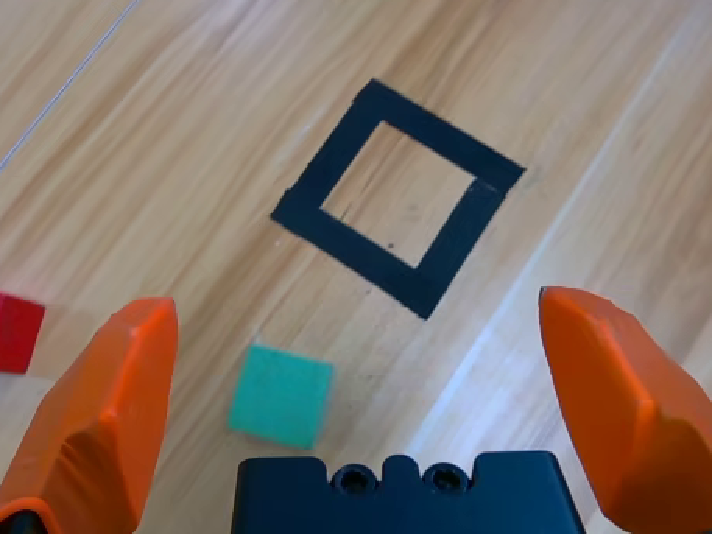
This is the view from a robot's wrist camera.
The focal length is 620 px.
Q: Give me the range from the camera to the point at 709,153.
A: 0.344 metres.
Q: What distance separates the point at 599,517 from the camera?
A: 0.296 metres.
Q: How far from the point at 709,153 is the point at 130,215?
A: 0.323 metres.
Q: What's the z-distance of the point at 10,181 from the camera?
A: 0.350 metres.
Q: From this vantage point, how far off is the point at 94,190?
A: 0.347 metres.
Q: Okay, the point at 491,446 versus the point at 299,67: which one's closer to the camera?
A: The point at 491,446.
